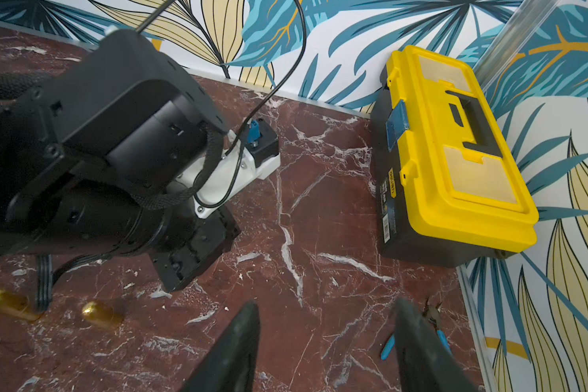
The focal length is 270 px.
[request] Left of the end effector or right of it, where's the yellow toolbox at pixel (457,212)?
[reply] right
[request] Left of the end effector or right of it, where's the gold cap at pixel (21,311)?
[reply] left
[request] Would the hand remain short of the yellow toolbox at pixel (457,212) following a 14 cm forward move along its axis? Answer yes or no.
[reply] yes
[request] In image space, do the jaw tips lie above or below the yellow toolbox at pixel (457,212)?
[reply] below
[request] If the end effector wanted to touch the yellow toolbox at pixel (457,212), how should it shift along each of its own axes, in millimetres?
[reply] 156 right / 105 down / 200 forward
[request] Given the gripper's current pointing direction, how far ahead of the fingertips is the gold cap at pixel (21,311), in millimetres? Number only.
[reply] 117
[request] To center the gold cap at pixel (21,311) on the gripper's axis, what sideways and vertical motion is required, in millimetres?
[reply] 315 left / 164 down
